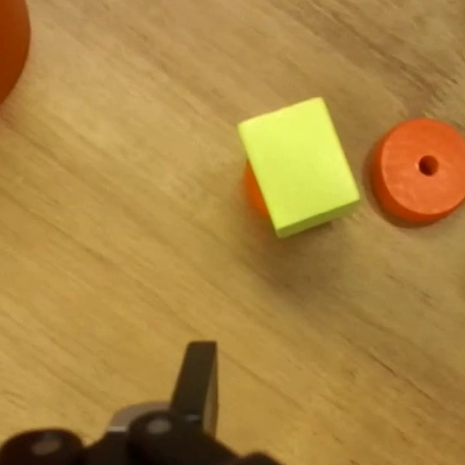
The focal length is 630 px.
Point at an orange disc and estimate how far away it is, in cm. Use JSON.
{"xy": [421, 170], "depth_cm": 23.1}
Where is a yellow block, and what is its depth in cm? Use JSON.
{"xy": [287, 137], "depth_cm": 18.7}
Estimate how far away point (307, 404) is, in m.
0.22
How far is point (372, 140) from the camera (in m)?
0.23
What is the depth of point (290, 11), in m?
0.23
